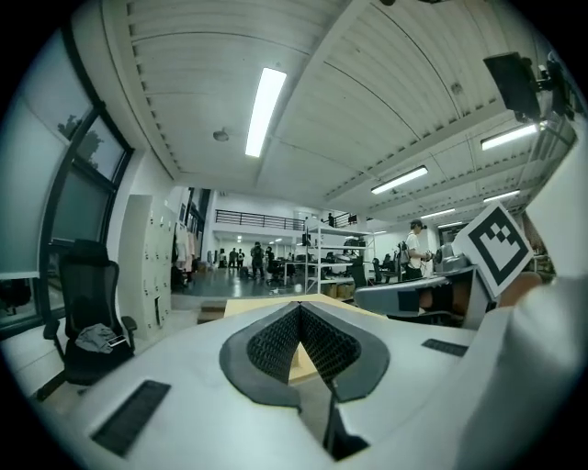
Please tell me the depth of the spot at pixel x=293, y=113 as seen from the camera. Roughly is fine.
135 cm.
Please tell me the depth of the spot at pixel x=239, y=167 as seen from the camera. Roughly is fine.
240 cm.
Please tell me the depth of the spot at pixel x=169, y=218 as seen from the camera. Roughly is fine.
172 cm.
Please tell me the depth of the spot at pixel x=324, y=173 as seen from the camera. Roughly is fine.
264 cm.
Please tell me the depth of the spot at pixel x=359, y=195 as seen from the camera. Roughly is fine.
356 cm.
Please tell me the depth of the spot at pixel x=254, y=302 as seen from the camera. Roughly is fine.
112 cm.
